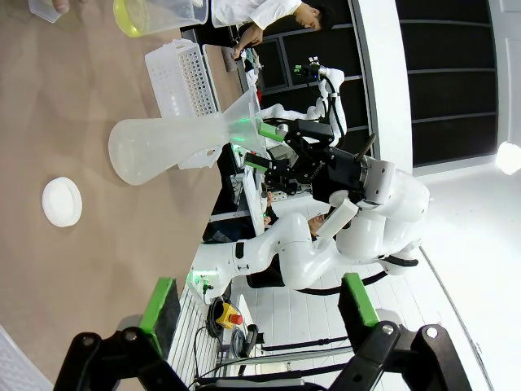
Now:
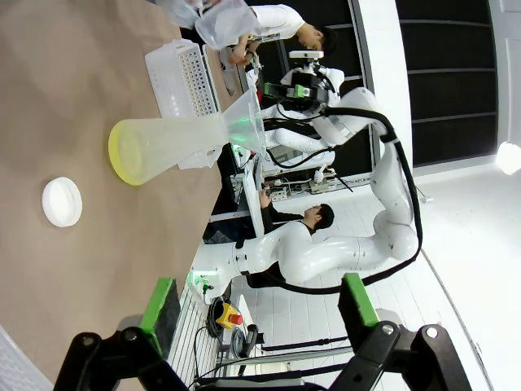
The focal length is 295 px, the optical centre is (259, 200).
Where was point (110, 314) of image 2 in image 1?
[110, 314]
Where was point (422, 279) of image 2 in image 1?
[422, 279]
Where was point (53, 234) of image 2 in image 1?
[53, 233]
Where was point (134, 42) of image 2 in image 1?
[134, 43]
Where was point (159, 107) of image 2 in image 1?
[159, 107]
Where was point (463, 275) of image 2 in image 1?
[463, 275]
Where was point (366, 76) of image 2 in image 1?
[366, 76]
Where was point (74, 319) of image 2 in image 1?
[74, 319]
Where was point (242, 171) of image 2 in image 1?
[242, 171]
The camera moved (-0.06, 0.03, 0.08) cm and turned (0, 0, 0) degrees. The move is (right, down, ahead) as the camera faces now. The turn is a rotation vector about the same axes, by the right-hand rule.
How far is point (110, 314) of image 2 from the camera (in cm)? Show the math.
In image 1: (110, 314)
Lens distortion: too large to triangulate
Depth by eye: about 31.8 cm
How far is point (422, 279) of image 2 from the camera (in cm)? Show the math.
In image 1: (422, 279)
Lens distortion: too large to triangulate
Depth by eye: about 299.5 cm
